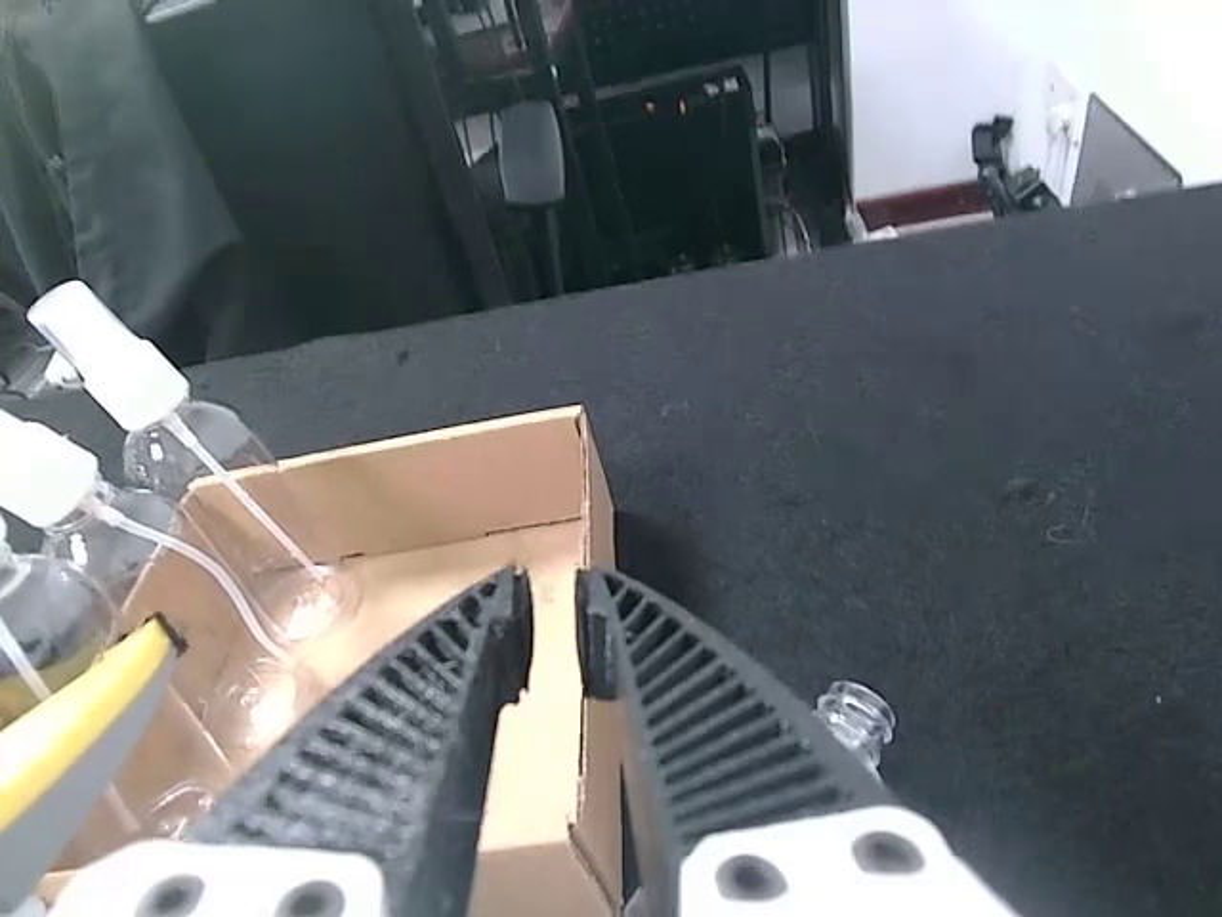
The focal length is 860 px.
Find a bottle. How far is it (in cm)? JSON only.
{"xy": [860, 717], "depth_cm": 23.2}
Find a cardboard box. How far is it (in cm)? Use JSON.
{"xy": [422, 514], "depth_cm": 32.1}
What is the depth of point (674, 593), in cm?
28.4
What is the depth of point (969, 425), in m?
0.302
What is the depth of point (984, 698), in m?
0.234
